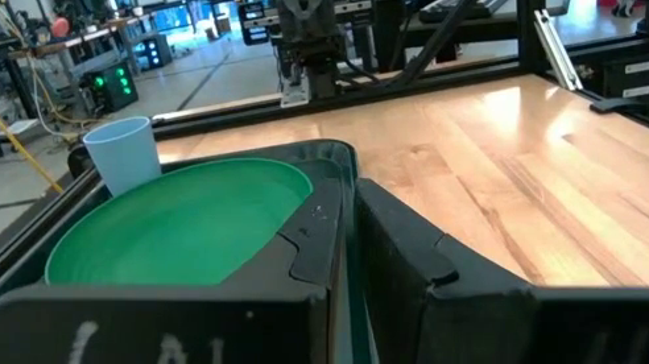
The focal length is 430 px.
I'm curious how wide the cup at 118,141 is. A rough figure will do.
71 mm.
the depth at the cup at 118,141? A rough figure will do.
488 mm.
